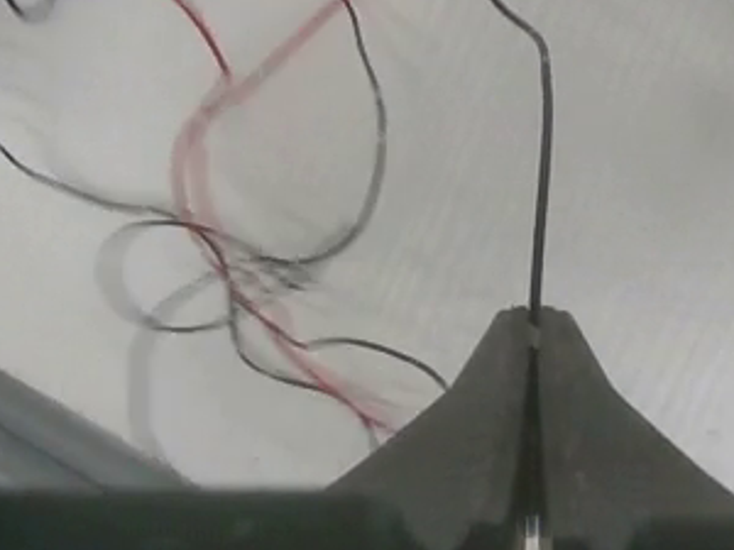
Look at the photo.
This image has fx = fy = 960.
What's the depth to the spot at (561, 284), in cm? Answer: 28.8
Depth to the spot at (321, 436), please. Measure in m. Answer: 0.329
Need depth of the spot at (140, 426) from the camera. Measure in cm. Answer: 35.4
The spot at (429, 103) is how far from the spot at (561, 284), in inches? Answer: 2.7
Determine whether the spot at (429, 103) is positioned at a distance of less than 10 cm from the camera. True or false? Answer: False
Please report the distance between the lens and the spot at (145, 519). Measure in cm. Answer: 3.7
